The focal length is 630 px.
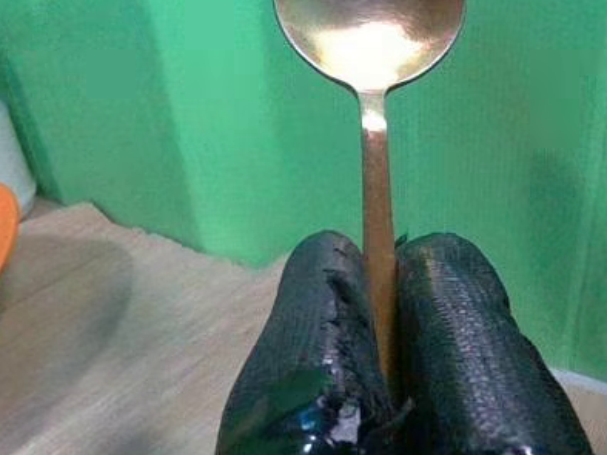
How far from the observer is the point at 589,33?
8.09 inches

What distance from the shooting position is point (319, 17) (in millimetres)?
124

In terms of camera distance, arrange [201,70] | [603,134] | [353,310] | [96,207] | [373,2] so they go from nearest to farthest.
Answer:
[353,310]
[373,2]
[603,134]
[201,70]
[96,207]

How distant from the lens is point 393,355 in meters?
0.083

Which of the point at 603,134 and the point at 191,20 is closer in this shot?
the point at 603,134

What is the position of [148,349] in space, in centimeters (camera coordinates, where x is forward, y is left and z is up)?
(32.3, 7.8, -6.2)

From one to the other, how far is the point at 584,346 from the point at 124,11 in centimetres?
30.1

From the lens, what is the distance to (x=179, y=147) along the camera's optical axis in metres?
0.380

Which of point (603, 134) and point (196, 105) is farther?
point (196, 105)

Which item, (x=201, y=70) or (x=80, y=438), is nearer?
(x=80, y=438)

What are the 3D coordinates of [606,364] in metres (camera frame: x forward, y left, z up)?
(0.260, -0.129, -0.058)

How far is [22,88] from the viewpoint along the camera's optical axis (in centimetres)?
47.3

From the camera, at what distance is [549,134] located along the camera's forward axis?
0.752 ft

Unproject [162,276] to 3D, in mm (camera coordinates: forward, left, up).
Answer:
(387, 86, -30)

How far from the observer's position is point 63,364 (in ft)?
1.057

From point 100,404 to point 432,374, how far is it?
0.836 ft

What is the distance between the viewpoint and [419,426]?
6.6cm

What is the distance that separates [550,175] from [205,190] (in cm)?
21.2

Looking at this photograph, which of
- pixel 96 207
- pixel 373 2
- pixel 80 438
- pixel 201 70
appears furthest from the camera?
pixel 96 207

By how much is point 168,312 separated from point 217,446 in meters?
0.296

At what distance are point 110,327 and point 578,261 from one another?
0.241 meters

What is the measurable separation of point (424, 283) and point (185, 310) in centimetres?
28.5

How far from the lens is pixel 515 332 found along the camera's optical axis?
71mm
